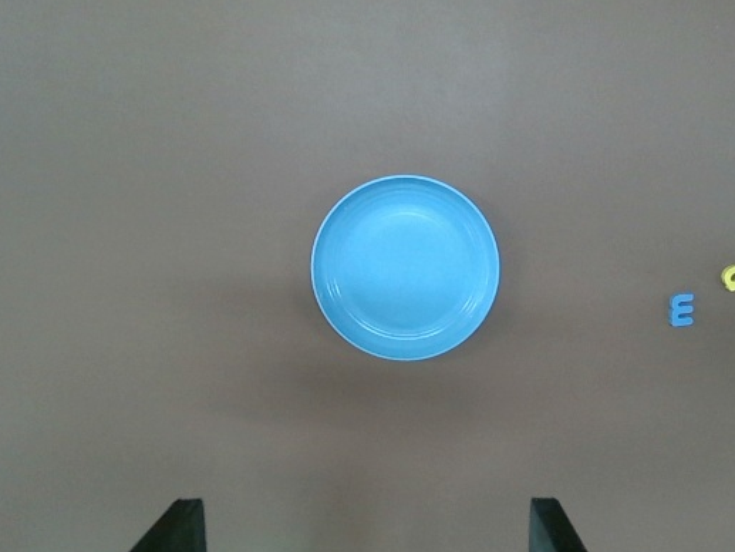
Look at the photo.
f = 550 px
Input: Camera-to-pixel (474, 278) range in mm? Roughly is fine. Tell me briefly.
Output: Close to 587 mm.
Input: Is distance camera to pixel (316, 356) smaller than 300 mm?
Output: nope
Input: Let me know the depth of pixel (717, 495). Measure in mm. Roughly is fine. Tell me briefly.
Output: Pixel (717, 495) sits about 634 mm away.
Input: distance from camera to pixel (489, 16) in mm? Roughly is fine. Tell me briefly.
Output: Roughly 549 mm.
Input: Tell me how far into the scene pixel (337, 33) sits, measured from the camera. Measure in mm. Roughly is fine. Tell me briefly.
Output: Close to 561 mm.
Input: how far away is pixel (306, 125) from the camera in this shot
Measure in mm. Roughly is fine. Tell me briefly.
Output: Roughly 581 mm from the viewpoint.
Input: What's the depth of pixel (302, 170) in this frame in mm? Roughly is fine. Tell me briefly.
Output: 589 mm, roughly.
